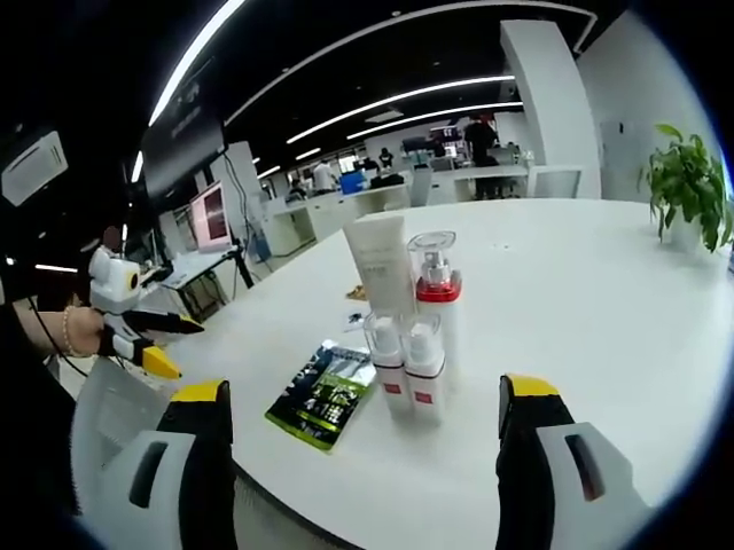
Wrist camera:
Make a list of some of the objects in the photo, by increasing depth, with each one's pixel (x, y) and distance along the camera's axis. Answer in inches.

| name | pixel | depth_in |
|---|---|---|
| white squeeze tube | [422, 337] | 6.3 |
| white squeeze tube | [382, 334] | 7.2 |
| white squeeze tube | [438, 284] | 7.6 |
| white squeeze tube | [381, 258] | 8.5 |
| black green snack packet | [319, 401] | 10.4 |
| computer monitor | [208, 210] | 29.8 |
| white chair | [544, 181] | 34.1 |
| computer monitor | [419, 143] | 180.6 |

